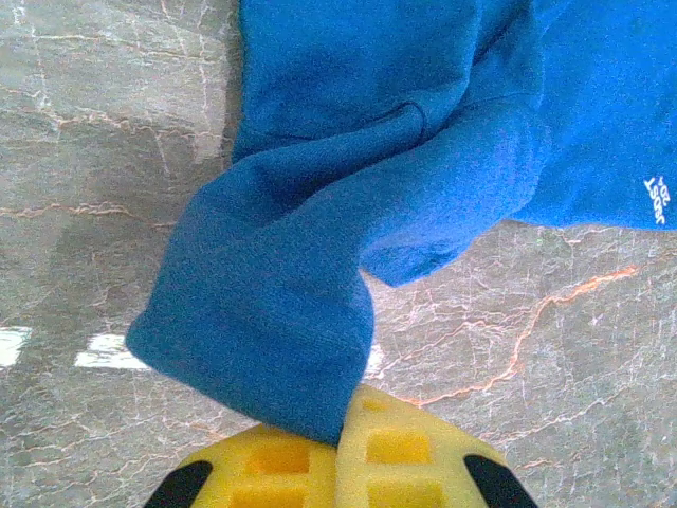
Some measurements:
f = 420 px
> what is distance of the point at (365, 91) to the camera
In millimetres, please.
About 145 mm.
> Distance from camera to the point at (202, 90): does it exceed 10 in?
nope
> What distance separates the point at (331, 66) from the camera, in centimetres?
About 14 cm from the camera.
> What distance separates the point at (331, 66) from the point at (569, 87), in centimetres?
Roughly 11 cm.
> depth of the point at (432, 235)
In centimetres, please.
The depth is 12 cm.
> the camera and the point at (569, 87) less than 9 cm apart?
nope
